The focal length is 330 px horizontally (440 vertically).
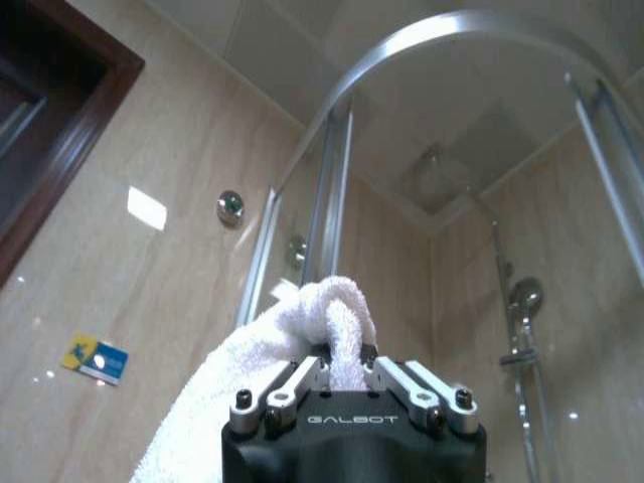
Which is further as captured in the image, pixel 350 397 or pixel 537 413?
pixel 537 413

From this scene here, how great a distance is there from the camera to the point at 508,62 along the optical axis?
1.099m

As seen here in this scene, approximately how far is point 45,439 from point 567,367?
1.326 metres

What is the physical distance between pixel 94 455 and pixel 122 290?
29.0 centimetres

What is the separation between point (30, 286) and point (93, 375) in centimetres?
20.8

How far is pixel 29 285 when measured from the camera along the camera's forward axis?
29.01 inches

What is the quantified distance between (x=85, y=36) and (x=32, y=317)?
2.238ft

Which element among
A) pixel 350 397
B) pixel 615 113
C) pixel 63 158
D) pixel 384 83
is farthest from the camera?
pixel 384 83

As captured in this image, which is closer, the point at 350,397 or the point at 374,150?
the point at 350,397

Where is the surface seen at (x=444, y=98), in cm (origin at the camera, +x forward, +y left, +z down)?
(118.9, -42.9, -40.4)

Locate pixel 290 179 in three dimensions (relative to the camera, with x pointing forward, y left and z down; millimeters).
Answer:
(1110, 122, -169)

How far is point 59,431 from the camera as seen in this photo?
0.679 metres

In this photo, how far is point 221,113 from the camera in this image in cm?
120.9

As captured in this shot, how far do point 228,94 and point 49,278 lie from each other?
29.83 inches

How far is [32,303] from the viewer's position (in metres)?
0.729

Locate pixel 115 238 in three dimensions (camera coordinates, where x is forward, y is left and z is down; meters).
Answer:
(0.868, 0.565, -0.014)

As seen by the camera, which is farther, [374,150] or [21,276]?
[374,150]

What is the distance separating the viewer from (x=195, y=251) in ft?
3.196

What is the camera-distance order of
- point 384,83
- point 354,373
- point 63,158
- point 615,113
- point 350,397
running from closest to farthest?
point 350,397, point 354,373, point 615,113, point 63,158, point 384,83

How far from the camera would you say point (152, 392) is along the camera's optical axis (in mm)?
792

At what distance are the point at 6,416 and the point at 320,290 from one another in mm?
800

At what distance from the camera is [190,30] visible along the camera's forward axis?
4.045ft

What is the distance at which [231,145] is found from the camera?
1.183 meters
